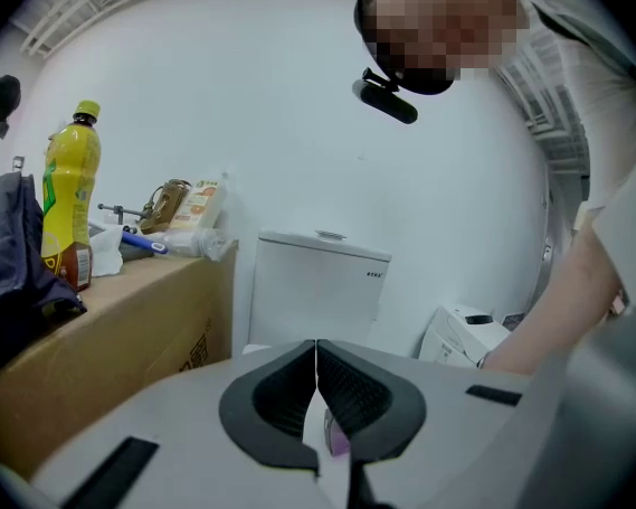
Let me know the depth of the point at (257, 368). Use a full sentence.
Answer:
The camera sees the point at (257, 368) at a depth of 68 millimeters.
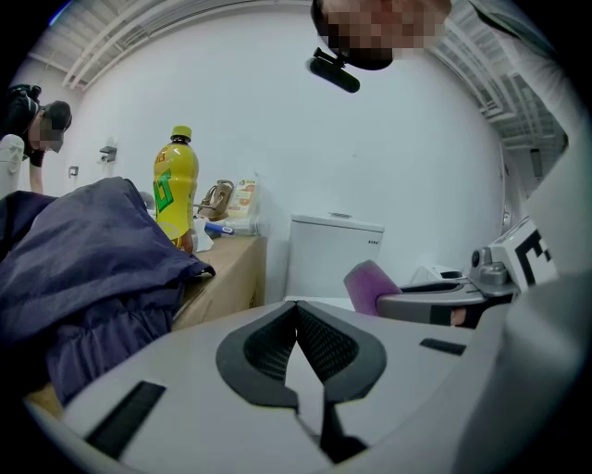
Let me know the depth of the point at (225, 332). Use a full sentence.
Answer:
The camera sees the point at (225, 332) at a depth of 62 millimeters.
